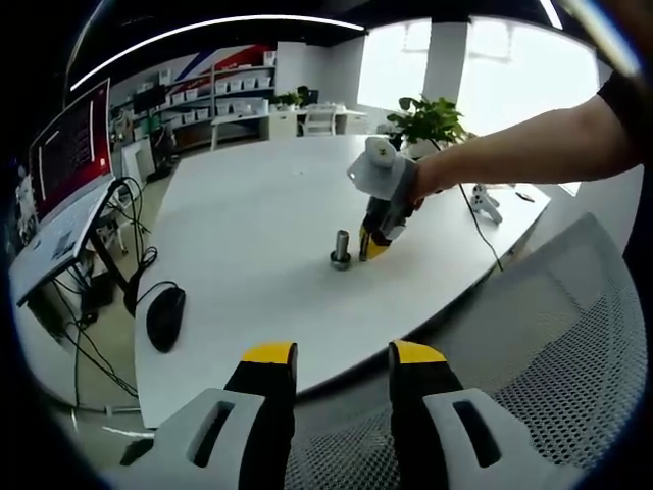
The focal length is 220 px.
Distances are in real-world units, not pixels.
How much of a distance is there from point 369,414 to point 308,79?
18.489ft

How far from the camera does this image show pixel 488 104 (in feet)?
5.29

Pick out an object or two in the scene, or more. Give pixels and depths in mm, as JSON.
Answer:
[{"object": "potted plant", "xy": [434, 120], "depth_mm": 839}, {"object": "stud", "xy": [340, 248], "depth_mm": 355}, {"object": "black mouse", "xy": [165, 314], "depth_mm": 235}]

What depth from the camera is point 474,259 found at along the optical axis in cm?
42.5

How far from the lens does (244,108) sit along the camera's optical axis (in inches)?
101.49

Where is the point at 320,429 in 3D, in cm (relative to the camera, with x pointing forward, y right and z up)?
(17.9, -1.8, -20.3)

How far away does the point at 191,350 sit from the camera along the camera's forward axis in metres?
0.23

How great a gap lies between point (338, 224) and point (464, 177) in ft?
0.96

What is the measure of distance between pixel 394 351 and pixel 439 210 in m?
0.58

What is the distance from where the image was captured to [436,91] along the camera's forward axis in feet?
6.74

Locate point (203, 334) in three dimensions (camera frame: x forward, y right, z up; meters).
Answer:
(0.253, -0.193, -0.125)

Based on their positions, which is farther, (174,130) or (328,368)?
(174,130)

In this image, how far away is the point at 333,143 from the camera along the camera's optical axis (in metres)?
1.08

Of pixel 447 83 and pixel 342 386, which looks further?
pixel 447 83

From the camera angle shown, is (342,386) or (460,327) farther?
(460,327)

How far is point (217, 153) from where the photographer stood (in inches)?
36.21

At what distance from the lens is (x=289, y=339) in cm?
26.9

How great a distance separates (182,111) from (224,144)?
1.59 metres
